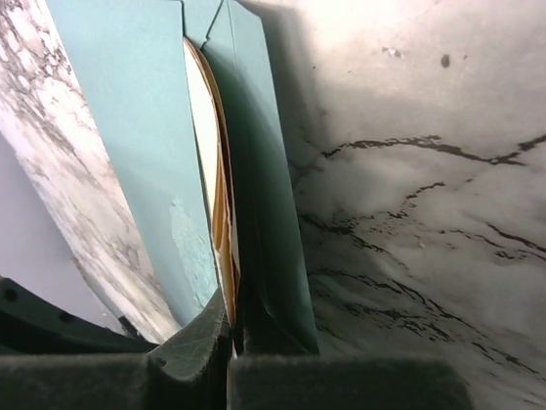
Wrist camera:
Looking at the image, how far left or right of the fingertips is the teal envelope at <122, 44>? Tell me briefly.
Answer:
3.8 cm left, roughly.
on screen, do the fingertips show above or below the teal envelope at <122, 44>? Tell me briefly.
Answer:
The fingertips appear below the teal envelope at <122, 44> in the camera image.
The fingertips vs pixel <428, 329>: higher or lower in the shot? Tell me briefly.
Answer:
In the shot, the fingertips appear higher than pixel <428, 329>.
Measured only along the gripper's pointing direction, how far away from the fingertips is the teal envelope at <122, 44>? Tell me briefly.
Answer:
Still 4.6 cm.
